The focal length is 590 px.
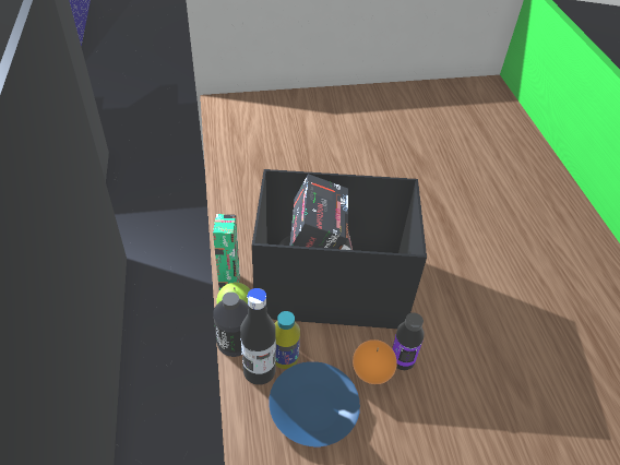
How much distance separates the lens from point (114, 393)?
1737 mm

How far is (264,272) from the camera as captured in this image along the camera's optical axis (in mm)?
1060

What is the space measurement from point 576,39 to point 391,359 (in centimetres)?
93.2

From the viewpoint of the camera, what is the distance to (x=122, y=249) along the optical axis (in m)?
2.098

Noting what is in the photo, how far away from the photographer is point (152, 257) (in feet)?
7.147

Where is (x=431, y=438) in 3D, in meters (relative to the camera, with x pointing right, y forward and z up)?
(0.208, 1.020, -0.353)

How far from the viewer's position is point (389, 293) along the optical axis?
3.559 feet

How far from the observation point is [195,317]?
2.006 metres

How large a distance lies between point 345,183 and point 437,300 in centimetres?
31.1

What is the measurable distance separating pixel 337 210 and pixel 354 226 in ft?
0.584

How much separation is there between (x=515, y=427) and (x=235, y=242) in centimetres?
59.8

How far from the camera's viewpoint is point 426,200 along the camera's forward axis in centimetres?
142.3

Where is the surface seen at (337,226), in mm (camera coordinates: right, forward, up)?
(49, 1041, 11)

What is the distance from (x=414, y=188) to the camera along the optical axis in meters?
1.151

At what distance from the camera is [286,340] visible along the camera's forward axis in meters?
1.028

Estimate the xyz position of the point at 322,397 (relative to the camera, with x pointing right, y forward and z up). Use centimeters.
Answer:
(2.2, 105.5, -29.6)
